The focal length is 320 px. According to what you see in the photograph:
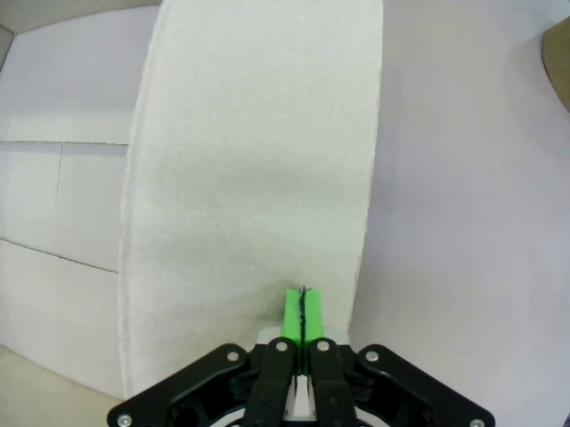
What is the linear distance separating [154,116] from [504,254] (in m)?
0.264

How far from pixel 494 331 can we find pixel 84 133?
382 mm

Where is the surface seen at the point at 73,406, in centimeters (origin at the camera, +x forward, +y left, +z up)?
(23.1, 21.5, -18.8)

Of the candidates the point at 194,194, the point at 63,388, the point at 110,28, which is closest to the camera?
the point at 194,194

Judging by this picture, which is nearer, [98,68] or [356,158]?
[356,158]

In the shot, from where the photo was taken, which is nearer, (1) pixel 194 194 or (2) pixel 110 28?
(1) pixel 194 194

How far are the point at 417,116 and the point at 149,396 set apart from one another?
231 mm

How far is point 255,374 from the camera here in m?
0.094

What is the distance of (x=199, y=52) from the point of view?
117mm

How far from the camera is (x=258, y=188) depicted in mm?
127

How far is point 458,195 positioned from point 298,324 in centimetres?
17.1

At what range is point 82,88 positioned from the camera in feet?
0.694

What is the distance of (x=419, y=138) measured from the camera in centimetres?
21.3

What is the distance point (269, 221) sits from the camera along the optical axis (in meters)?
0.129

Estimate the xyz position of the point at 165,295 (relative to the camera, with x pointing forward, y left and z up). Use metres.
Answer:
(0.124, 0.050, -0.031)

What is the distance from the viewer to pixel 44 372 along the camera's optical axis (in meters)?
0.228

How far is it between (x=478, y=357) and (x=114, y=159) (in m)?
0.343

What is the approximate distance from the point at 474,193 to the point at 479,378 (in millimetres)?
168

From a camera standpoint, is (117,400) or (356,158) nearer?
(356,158)

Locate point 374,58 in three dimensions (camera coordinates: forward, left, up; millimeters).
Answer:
(127, -41, 74)

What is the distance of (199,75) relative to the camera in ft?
0.387

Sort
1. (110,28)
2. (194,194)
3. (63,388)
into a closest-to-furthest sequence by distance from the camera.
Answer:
1. (194,194)
2. (110,28)
3. (63,388)

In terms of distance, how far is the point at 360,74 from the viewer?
12.7cm
